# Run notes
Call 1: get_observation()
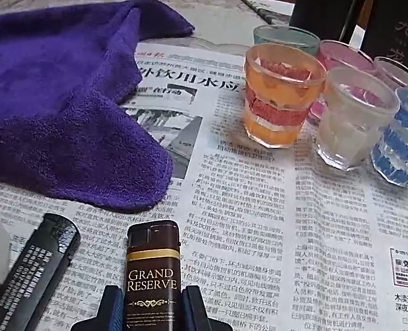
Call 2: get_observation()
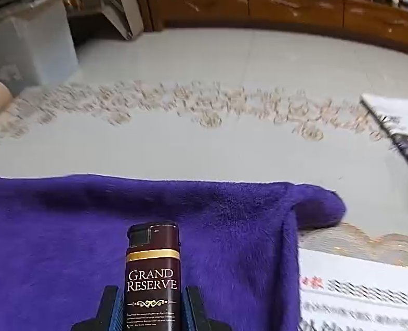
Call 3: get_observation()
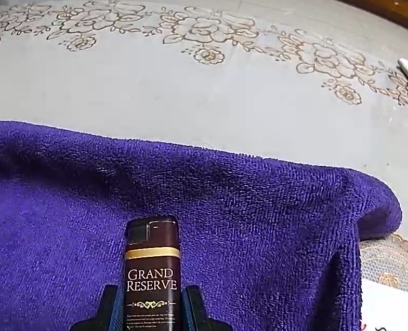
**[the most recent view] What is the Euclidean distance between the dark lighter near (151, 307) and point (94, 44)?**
Close to 8.8 in.

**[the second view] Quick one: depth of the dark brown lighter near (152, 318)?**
About 4.1 in.

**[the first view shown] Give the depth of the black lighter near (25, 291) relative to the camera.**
4.1 in from the camera.

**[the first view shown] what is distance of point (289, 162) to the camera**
Depth: 7.6 in.

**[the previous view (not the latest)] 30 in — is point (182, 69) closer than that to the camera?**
no

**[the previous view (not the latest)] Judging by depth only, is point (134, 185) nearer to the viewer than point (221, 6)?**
yes

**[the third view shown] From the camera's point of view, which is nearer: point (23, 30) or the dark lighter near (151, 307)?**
Should be the dark lighter near (151, 307).

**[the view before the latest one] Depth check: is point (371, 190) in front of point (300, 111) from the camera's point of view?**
yes

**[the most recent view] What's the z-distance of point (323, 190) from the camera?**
Around 4.7 in.

